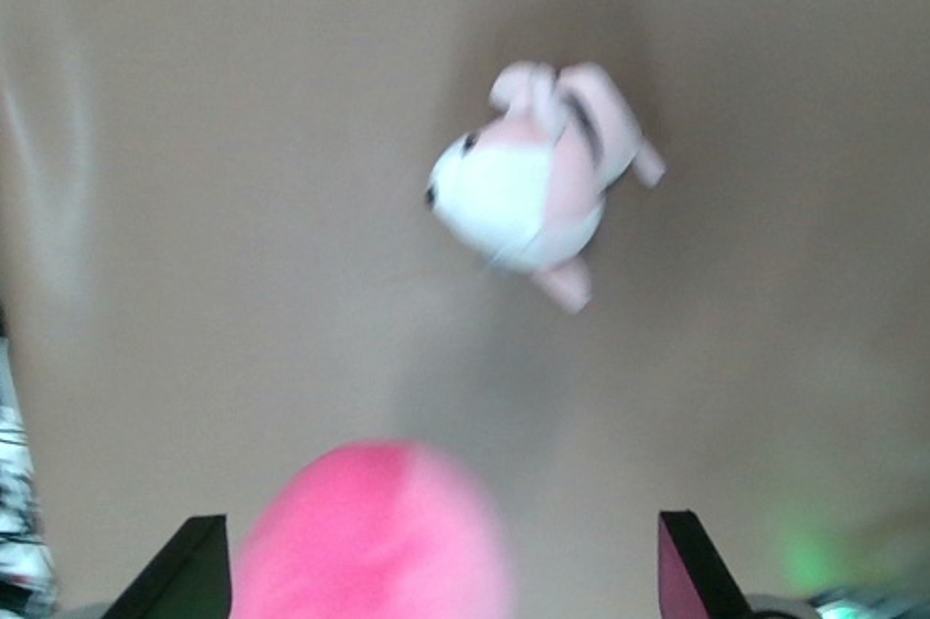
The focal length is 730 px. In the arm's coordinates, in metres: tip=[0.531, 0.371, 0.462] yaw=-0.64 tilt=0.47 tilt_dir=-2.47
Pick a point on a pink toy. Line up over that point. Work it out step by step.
Pink toy: at (518, 185)
Going straight down, the gripper lands at: (546, 13)
Gap right in the picture ≈ -0.007 m
Gap up in the picture ≈ -0.065 m
Picture right, in the arm's axes = (cos(yaw), sin(yaw)) = (cos(-0.64), sin(-0.64)) = (0.802, -0.597)
Picture up, in the arm's axes = (-sin(yaw), cos(yaw)) = (0.597, 0.802)
Move = gap right × picture right + gap up × picture up = -0.007 × (0.802, -0.597) + (-0.065) × (0.597, 0.802) = (-0.044, -0.048) m
Goal = tip + move = (0.531, 0.371) + (-0.044, -0.048) = (0.487, 0.323) m
Distance to move = √((-0.044)² + (-0.048)²) = 0.065 m
Lined up already (within 0.02 m)? 0.065 ≥ 0.02, so no
